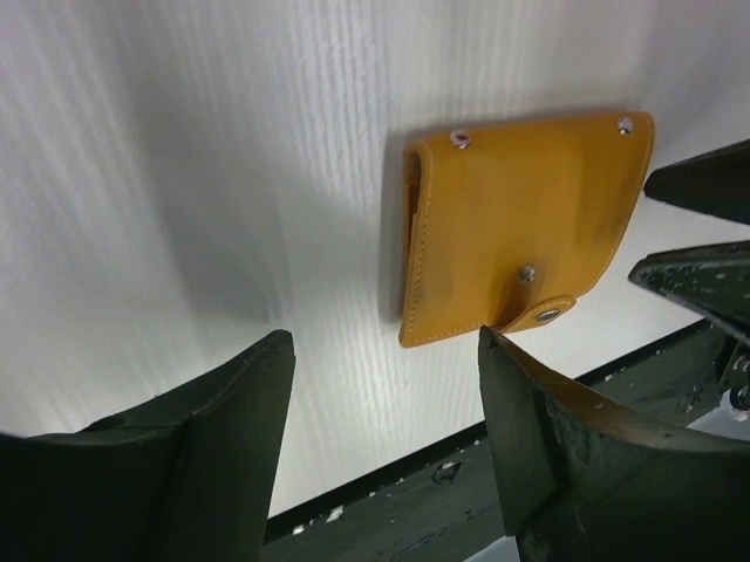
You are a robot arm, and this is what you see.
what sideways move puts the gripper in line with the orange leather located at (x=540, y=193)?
The lateral shift required before the jaws line up with the orange leather located at (x=540, y=193) is 2.2 in right.
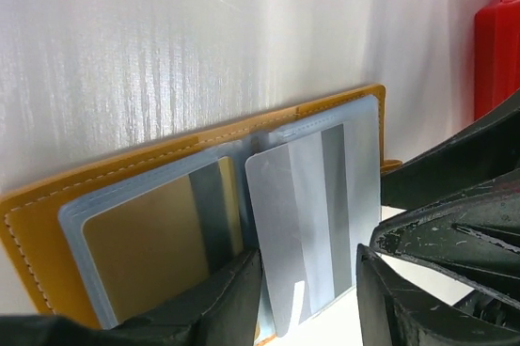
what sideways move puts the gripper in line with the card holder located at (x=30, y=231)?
The lateral shift required before the jaws line up with the card holder located at (x=30, y=231) is 2.8 in left.
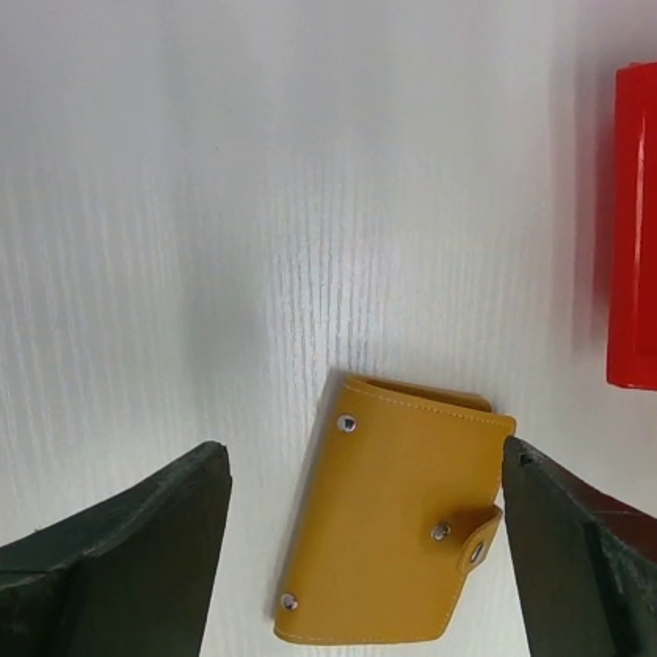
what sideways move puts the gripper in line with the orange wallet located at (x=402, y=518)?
The lateral shift required before the jaws line up with the orange wallet located at (x=402, y=518) is 0.6 in right.
